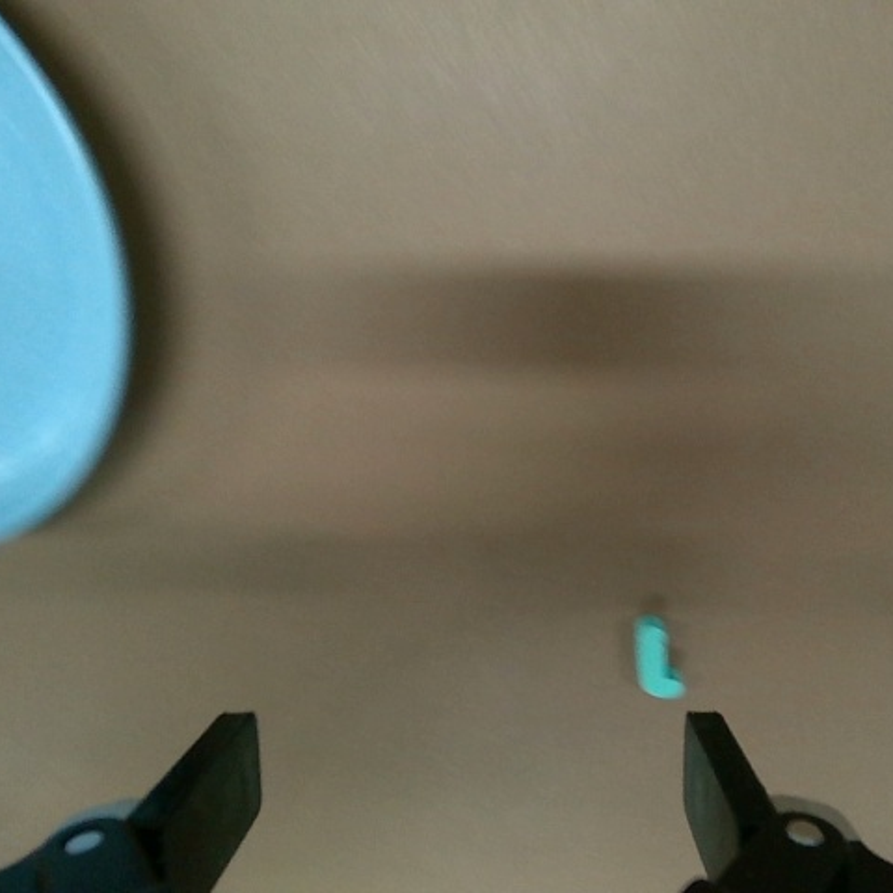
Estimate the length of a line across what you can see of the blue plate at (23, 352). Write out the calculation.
Real size ~ 14.2 cm
Edge pixels: (24, 51), (24, 531)
Size in pixels = 531 - 51 = 480 px
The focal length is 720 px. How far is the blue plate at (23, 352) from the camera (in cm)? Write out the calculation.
Distance = focal length * real size / size in pixels = 720 * 14.2 / 480 = 21.3 cm
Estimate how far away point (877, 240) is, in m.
0.21
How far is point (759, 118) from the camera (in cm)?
20.2
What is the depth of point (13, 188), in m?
0.21
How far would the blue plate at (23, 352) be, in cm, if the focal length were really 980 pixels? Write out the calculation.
Distance = focal length * real size / size in pixels = 980 * 14.2 / 480 = 29.0 cm
